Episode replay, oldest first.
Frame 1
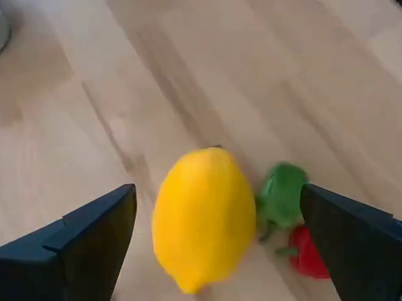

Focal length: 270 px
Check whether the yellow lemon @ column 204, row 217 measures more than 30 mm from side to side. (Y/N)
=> Y.
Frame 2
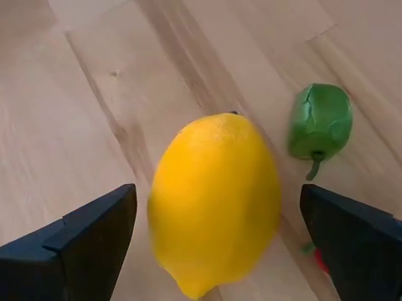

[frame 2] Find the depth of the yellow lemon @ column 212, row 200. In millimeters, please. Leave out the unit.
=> 85
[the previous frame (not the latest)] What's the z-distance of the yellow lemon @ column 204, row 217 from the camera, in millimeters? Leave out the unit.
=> 117
